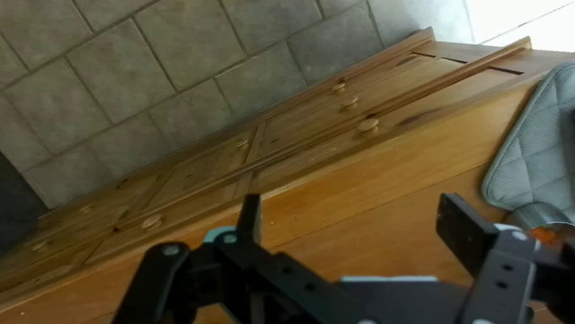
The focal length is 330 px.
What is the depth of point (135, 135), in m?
1.34
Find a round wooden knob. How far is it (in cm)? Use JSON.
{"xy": [154, 221], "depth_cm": 70.3}
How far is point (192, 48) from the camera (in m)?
1.22
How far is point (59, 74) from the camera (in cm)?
125.5
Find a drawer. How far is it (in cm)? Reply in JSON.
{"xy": [292, 126], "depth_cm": 92.1}
